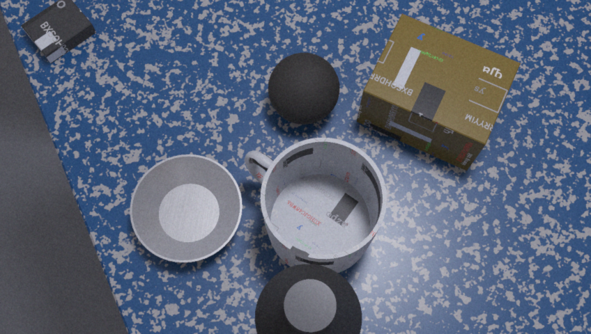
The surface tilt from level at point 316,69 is 22°.
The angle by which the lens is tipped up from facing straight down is 19°.
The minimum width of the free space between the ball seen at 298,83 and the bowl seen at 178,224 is 6.5 centimetres.
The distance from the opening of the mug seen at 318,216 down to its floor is 7.4 centimetres.
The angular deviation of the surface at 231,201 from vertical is 48°.
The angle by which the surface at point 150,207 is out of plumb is 50°.
